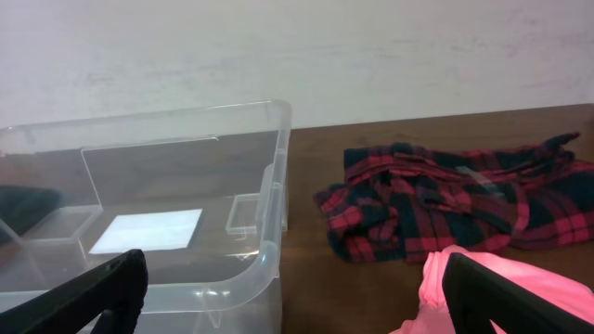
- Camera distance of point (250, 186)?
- about 404 mm
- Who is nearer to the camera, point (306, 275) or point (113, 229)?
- point (306, 275)
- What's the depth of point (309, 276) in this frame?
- about 302 mm
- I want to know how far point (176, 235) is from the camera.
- about 371 mm
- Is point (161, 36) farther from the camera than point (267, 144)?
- yes
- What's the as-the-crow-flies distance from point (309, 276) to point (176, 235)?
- about 177 mm
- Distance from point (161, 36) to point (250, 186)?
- about 359 mm
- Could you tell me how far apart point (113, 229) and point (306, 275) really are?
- about 269 mm
